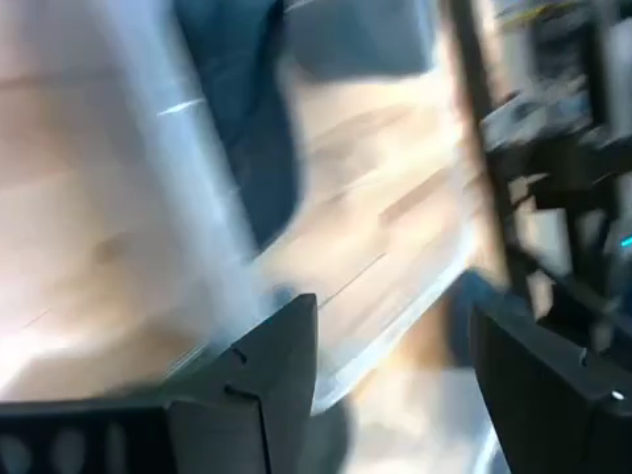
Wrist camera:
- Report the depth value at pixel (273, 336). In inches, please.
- 3.2in.
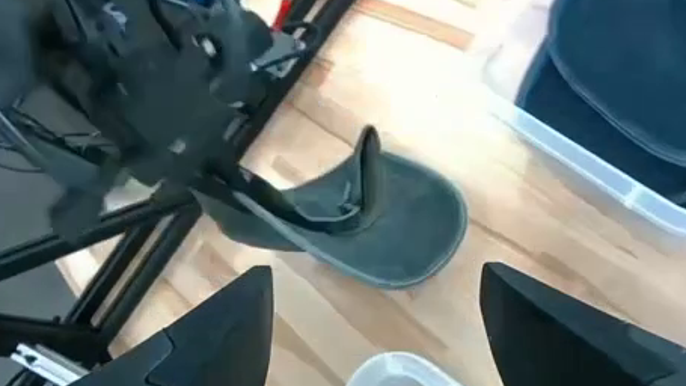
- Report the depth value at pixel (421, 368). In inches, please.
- 10.7in.
